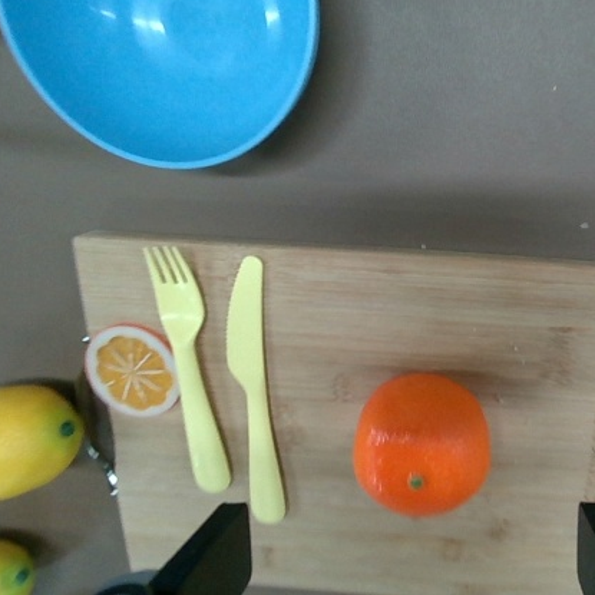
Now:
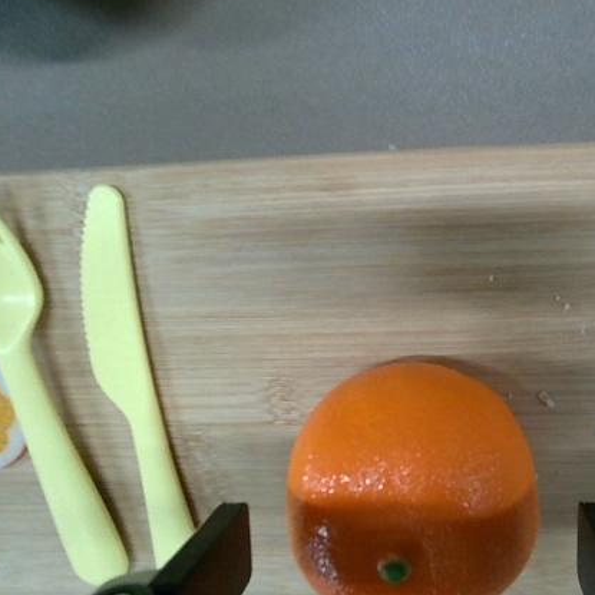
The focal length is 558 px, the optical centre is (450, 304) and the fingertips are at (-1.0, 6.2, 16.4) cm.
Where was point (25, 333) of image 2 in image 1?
[192, 336]
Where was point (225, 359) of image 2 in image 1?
[311, 361]
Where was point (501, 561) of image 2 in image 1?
[468, 485]
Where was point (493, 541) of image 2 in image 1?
[466, 475]
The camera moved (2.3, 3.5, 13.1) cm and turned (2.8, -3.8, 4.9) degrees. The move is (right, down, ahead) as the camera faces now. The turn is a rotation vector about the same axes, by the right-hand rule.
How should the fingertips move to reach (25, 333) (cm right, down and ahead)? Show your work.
Match in image 1: (192, 336)
Lens distortion: small
With the camera's turn undone = (192, 336) rotated by (-2.8, 3.8, -4.9) degrees = (239, 382)
Disparity in x = 239 - 25 = 214 px
Pixels from centre = 239 - 450 = -211 px
Depth = (focal length × move right - pixels from centre × move ahead) / disparity = (558 × 2.3 - (-211) × 13.1) / 214 = (1283.4 - (-2764.1)) / 214 = 4047.5 / 214 = 18.9 cm
Right of the camera ≈ -14.6 cm
Down from the camera ≈ 1.0 cm
Offset = (right, down, depth) - fingertips = (-14.6, 1.0, 18.9) - (-1.0, 6.2, 16.4) = (-13.6, -5.2, 2.5) cm
Would the fingertips close on that exact spot? no
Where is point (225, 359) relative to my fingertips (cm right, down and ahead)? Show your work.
Match in image 1: (311, 361)
Lens distortion: small
With the camera's turn undone = (311, 361) rotated by (-2.8, 3.8, -4.9) degrees = (355, 398)
Disparity in x = 355 - 225 = 130 px
Pixels from centre = 355 - 450 = -95 px
Depth = (focal length × move right - pixels from centre × move ahead) / disparity = (558 × 2.3 - (-95) × 13.1) / 130 = (1283.4 - (-1244.5)) / 130 = 2527.9 / 130 = 19.4 cm
Right of the camera = (x - centre x) × depth / focal length = (225 - 450) × 19.4 / 558 = -7.8 cm
Down from the camera = (y - centre y) × depth / focal length = (359 - 304) × 19.4 / 558 = 1.9 cm
Offset = (right, down, depth) - fingertips = (-7.8, 1.9, 19.4) - (-1.0, 6.2, 16.4) = (-6.8, -4.3, 3.0) cm
Would the fingertips close on that exact spot? no
